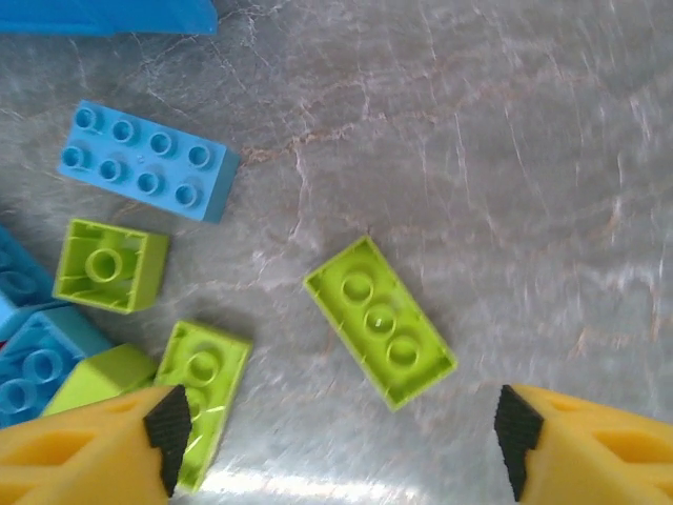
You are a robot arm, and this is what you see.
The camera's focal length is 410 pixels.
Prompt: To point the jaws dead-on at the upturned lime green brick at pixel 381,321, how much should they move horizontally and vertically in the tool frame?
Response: 0.7 inches right, 1.2 inches down.

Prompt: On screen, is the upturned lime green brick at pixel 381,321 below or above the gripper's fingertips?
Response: Above.

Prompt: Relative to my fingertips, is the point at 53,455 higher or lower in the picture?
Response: Lower.

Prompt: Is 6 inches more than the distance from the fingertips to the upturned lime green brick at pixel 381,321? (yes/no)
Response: Yes.

